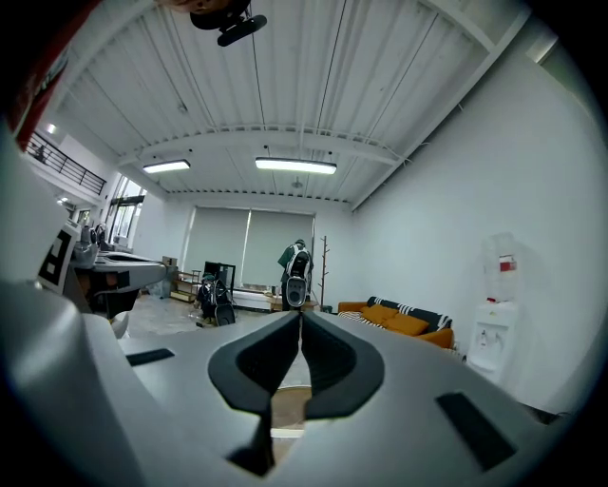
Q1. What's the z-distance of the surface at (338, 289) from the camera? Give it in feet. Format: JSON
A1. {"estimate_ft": 10.6}

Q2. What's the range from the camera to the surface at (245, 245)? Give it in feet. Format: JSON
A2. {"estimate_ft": 11.5}

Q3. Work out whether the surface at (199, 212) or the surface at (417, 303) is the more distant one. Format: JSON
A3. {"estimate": "surface at (199, 212)"}

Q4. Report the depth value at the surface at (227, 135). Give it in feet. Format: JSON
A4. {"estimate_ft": 5.4}

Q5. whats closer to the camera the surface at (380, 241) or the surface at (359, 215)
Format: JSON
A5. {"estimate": "surface at (380, 241)"}

